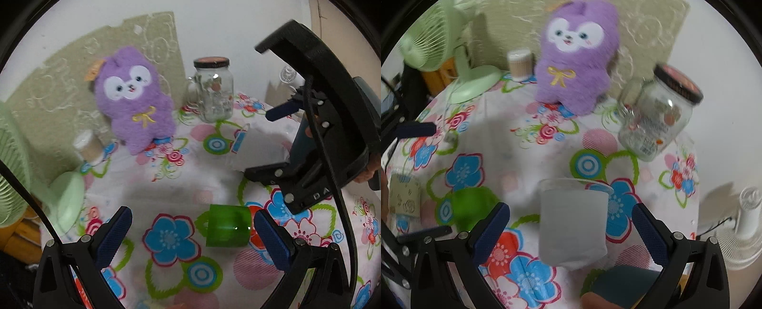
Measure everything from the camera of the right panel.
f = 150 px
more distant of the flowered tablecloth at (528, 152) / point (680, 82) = The flowered tablecloth at (528, 152)
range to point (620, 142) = 231 millimeters
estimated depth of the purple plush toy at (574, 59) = 173 millimeters
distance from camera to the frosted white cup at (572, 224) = 105 millimeters
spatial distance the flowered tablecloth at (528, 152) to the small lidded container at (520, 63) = 218 millimeters
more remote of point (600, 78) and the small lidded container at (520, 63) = The small lidded container at (520, 63)
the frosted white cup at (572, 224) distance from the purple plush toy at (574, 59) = 206 millimeters
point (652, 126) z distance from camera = 158 millimeters
